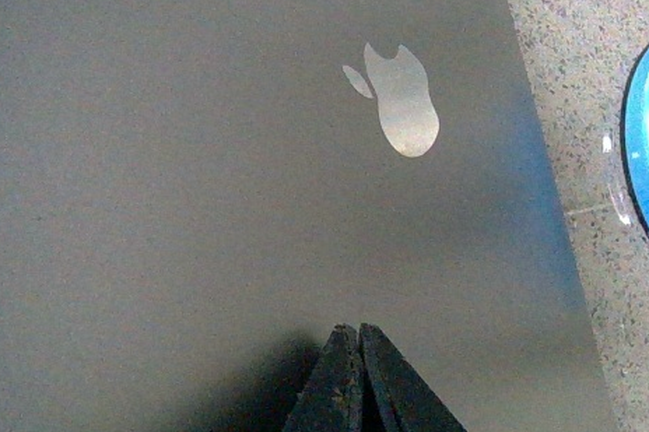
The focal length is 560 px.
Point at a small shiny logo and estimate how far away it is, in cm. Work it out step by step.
Location: (414, 134)
Endpoints: (367, 44), (432, 144)
Size in the image = √((432 − 367)² + (144 − 44)²) = 119 px
Real size ≈ 2.9 cm
Distance = focal length × real size ÷ size in the image = 560 × 2.9 ÷ 119 = 13.6 cm
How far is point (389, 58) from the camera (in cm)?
13.0
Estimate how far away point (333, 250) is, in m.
0.109
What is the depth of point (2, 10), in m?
0.078
